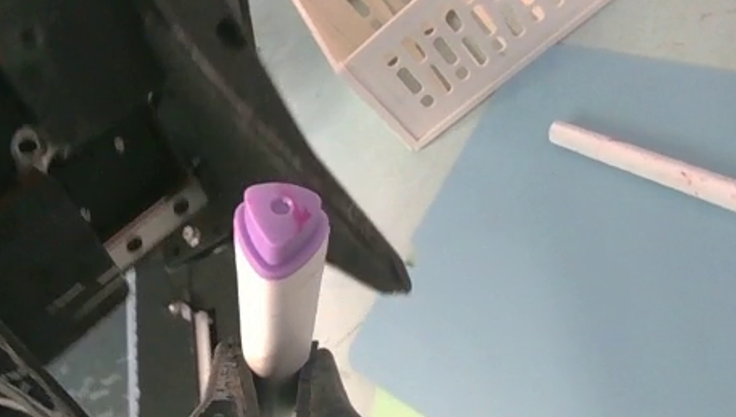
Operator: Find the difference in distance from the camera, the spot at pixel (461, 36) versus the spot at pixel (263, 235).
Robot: About 299 millimetres
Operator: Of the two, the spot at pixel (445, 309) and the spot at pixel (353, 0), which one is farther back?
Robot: The spot at pixel (353, 0)
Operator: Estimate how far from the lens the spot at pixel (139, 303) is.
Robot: About 513 millimetres
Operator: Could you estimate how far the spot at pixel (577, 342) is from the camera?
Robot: About 335 millimetres
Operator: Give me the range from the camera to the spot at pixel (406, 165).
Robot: About 437 millimetres
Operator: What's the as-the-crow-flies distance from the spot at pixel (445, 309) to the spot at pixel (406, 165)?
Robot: About 101 millimetres
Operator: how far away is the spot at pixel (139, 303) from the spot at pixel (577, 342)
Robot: About 327 millimetres
